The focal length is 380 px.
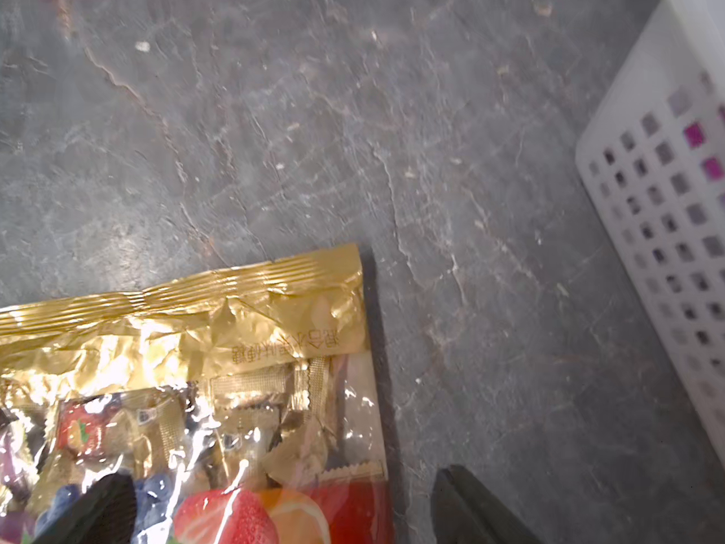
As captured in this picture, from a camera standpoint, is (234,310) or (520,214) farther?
(520,214)

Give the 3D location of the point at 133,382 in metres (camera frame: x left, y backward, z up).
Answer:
(0.103, -0.152, -0.046)

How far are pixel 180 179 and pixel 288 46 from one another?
3.67 inches

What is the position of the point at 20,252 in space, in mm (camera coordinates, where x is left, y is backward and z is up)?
(189, -176, 11)

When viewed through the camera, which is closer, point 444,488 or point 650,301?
point 444,488

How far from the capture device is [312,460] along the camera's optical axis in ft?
0.512

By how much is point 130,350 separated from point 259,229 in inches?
3.33

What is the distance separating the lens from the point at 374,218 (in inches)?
7.98

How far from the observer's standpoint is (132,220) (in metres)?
0.187

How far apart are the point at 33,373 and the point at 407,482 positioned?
18.0 centimetres

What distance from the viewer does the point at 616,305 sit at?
21.0 centimetres

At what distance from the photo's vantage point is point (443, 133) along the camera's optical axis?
0.706ft

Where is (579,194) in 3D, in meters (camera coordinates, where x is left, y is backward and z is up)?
(-0.104, -0.217, 0.035)

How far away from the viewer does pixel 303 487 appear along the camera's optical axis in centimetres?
15.0

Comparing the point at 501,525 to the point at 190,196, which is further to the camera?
the point at 190,196

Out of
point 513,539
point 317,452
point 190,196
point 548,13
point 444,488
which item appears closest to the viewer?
point 513,539

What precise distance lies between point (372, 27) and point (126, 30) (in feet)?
0.474

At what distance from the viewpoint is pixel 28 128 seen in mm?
188

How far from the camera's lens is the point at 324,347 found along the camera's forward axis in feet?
0.557

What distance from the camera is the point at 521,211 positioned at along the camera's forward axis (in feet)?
0.696

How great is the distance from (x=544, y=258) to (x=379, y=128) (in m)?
0.102

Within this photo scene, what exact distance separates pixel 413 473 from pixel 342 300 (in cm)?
8.3

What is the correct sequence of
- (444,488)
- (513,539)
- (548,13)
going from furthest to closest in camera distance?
(548,13) → (444,488) → (513,539)
